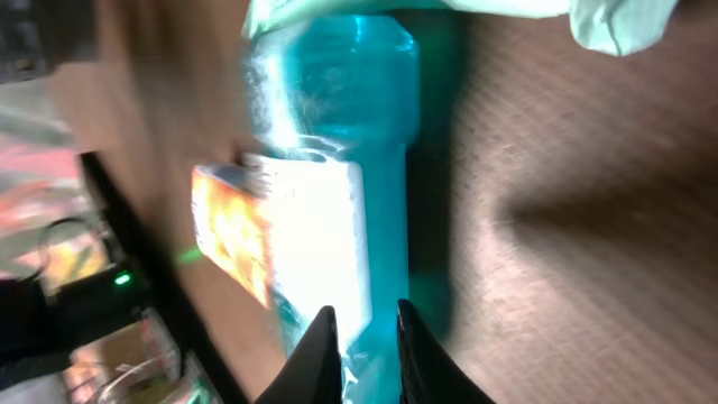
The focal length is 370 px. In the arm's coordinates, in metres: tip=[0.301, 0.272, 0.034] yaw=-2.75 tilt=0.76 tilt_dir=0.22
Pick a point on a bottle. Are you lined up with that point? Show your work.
Bottle: pixel (332, 66)
Going straight down, the gripper lands at: (387, 312)
Error right in the picture: about -0.019 m
Error up in the picture: about 0.066 m
Picture right, in the arm's axes = (cos(yaw), sin(yaw)) = (cos(-2.75), sin(-2.75)) = (-0.924, -0.382)
Picture up, in the arm's axes = (-sin(yaw), cos(yaw)) = (0.382, -0.924)
Move = error right * picture right + error up * picture up = -0.019 * (-0.924, -0.382) + 0.066 * (0.382, -0.924) = (0.043, -0.054) m
Goal = tip + move = (0.301, 0.272) + (0.043, -0.054) = (0.344, 0.218) m
Length of the move = sqrt(0.043^2 + (-0.054)^2) = 0.069 m
Lined up (within 0.02 m)? 0.069 >= 0.02, so no
